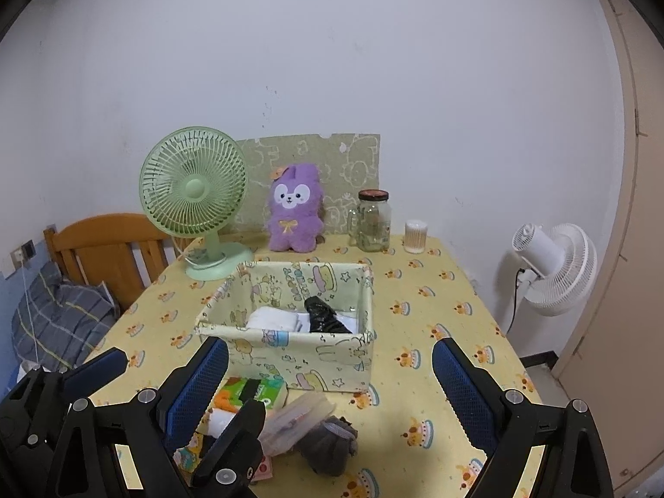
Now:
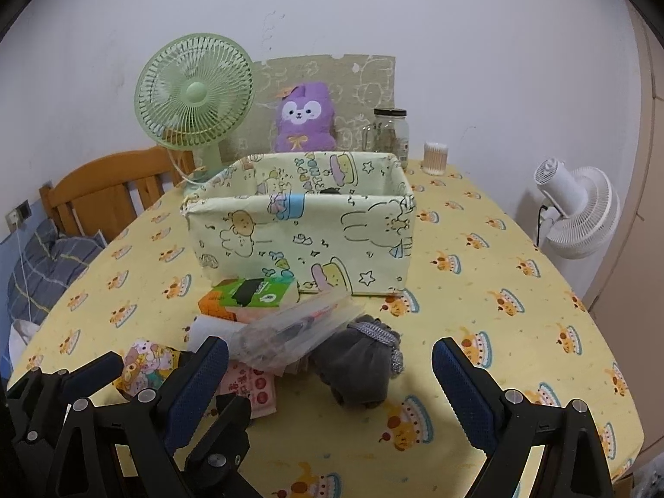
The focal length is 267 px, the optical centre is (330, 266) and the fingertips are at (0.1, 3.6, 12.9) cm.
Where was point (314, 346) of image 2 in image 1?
[297, 440]
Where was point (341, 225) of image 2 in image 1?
[316, 352]
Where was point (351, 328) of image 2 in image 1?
[322, 427]
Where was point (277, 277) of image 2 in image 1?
[271, 380]
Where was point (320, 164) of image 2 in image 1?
[305, 273]
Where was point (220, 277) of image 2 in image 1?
[227, 376]
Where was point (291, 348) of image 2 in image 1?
[281, 443]
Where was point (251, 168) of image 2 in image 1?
[246, 273]
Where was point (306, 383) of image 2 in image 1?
[292, 458]
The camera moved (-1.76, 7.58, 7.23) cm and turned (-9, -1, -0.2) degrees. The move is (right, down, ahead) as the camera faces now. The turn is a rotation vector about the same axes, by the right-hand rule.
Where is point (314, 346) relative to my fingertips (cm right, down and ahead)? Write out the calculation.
In image 1: (297, 440)
Lens distortion: too large to triangulate
Depth by eye ≈ 14.6 cm
Right of the camera ≈ -0.9 cm
Down from the camera ≈ 4.6 cm
From the fingertips = (right, down, depth) − fingertips = (-0.9, 4.6, 14.6) − (0.1, 3.6, 12.9) = (-1.0, 1.0, 1.7) cm
Between the fingers? maybe
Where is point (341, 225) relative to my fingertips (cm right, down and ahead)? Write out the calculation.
In image 1: (316, 352)
Lens distortion: small
Corrected for the turn = (316, 352) rotated by (9, 1, 0.2) degrees = (321, 308)
Disparity in y = 308 − 225 = 83 px
Pixels from centre = 308 − 266 = 42 px
Depth = (focal length × move down − pixels from centre × move ahead) ÷ disparity = (267 × 7.58 − 42 × 7.23) ÷ 83 = (2023.86 − 303.66) ÷ 83 = 1720.2 ÷ 83 = 20.7 cm
Right of the camera = (x − centre x) × depth ÷ focal length = (341 − 330) × 20.7 ÷ 267 = 0.9 cm
Down from the camera = (y − centre y) × depth ÷ focal length = (225 − 266) × 20.7 ÷ 267 = -3.2 cm
From the fingertips = (right, down, depth) − fingertips = (0.9, -3.2, 20.7) − (0.1, 3.6, 12.9) = (0.8, -6.8, 7.8) cm
Between the fingers? no
